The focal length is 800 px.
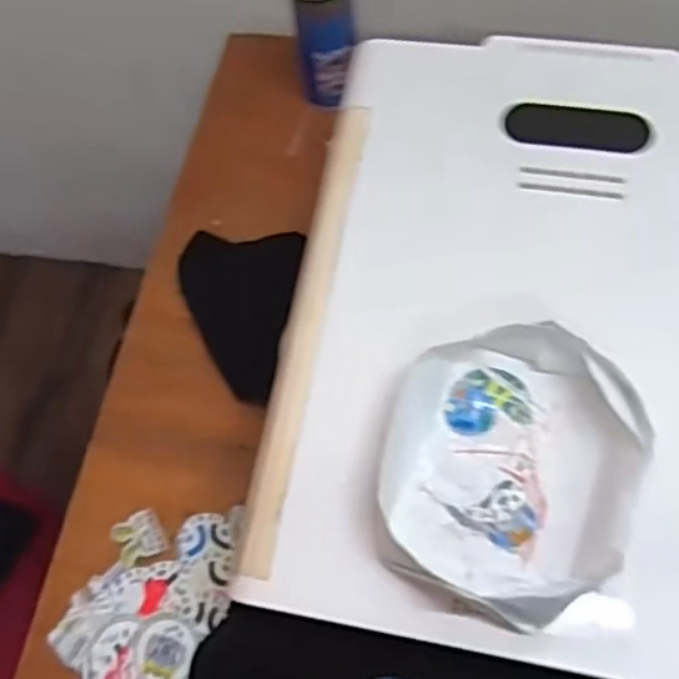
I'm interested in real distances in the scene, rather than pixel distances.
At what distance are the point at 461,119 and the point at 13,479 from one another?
50.19 inches

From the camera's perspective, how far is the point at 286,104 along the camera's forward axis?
3.040ft

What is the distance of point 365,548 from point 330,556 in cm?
2.5

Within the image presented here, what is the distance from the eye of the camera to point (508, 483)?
1.834ft

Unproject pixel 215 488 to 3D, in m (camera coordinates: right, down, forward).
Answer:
(-0.117, 0.140, 0.757)

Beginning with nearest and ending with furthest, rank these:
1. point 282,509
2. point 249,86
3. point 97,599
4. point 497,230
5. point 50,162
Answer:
point 282,509 < point 497,230 < point 97,599 < point 249,86 < point 50,162

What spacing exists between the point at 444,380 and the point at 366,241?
0.132 metres

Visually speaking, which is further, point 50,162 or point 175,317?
point 50,162

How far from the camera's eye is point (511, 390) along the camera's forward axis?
1.917 ft

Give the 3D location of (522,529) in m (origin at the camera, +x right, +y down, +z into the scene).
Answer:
(0.124, 0.129, 0.547)

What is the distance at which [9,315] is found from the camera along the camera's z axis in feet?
5.486

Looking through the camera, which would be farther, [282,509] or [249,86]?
[249,86]

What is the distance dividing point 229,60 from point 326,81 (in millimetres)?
138

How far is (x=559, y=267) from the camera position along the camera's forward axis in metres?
0.623

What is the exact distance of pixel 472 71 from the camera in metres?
0.695

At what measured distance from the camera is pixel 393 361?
0.587 meters

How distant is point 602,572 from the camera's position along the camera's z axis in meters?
0.515

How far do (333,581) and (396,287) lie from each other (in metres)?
0.220

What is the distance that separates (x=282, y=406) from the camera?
605mm

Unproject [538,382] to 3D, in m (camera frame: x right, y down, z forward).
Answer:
(0.144, 0.031, 0.583)

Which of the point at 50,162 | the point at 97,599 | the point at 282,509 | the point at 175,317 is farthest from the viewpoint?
the point at 50,162

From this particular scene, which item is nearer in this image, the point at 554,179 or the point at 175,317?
the point at 554,179

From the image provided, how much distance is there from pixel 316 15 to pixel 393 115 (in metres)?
0.217
